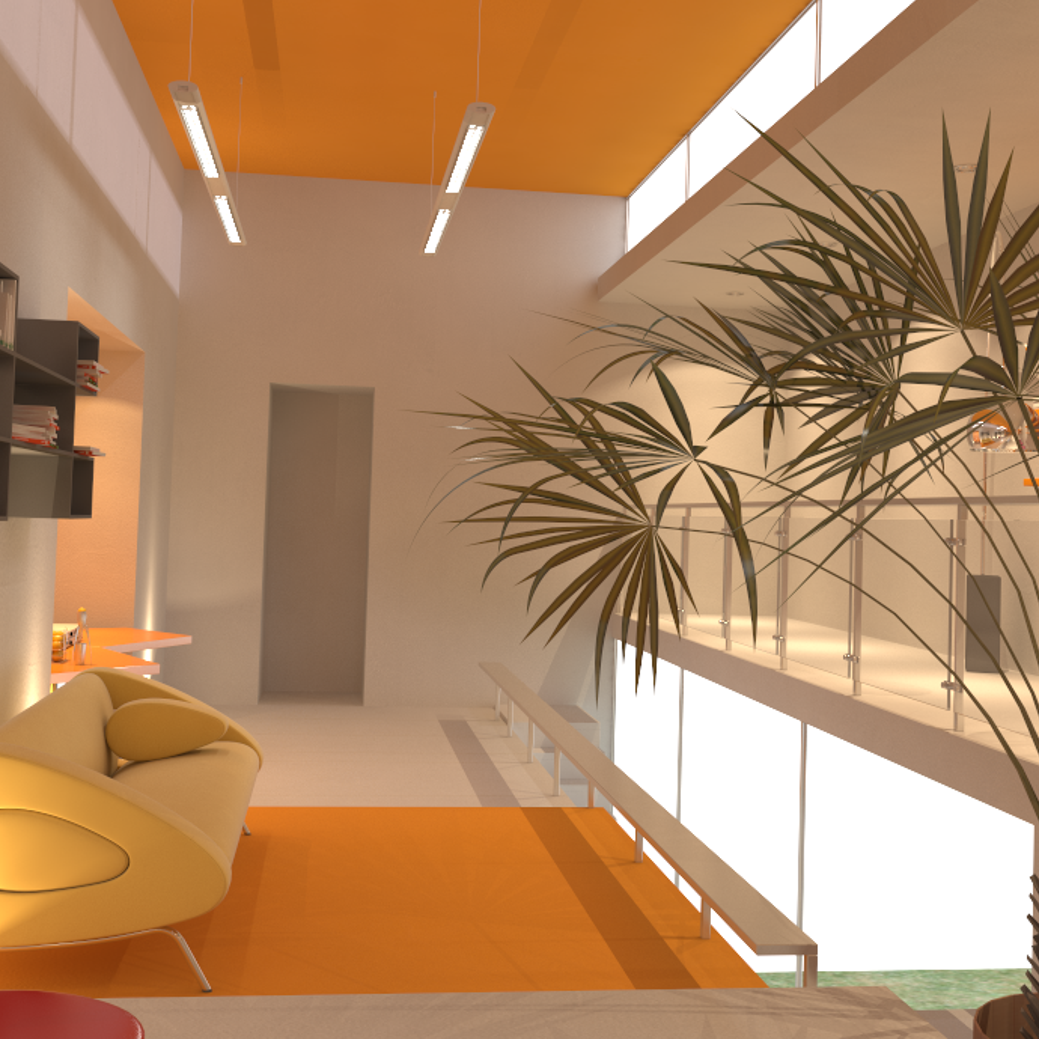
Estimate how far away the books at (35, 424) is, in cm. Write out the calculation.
Opposite edges: (12, 421), (59, 427)
Physical span: about 17.6 cm
Span in pixels = sqrt((59 - 12)^2 + (427 - 421)^2) = 47 px
Focal length: about 1340 px
Depth = focal length * physical span / span in pixels = 1340 * 17.6 / 47 = 501.8 cm
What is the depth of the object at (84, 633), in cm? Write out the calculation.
Opposite edges: (83, 607), (83, 665)
Physical span: about 29.6 cm
Span in pixels = 665 - 607 = 58 px
Depth = focal length * physical span / span in pixels = 1340 * 29.6 / 58 = 683.9 cm
